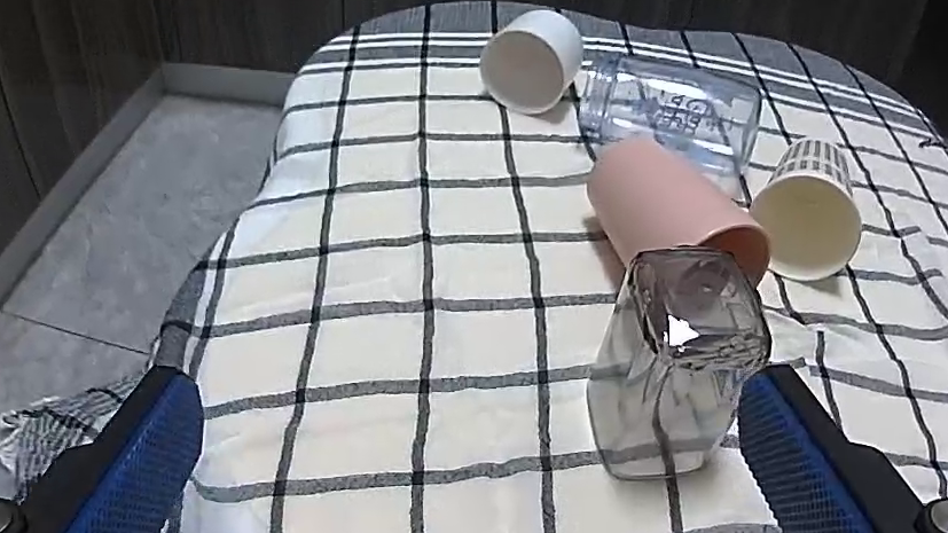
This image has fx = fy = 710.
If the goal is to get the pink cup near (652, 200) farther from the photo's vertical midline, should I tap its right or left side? Left
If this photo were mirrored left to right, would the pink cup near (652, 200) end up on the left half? Yes
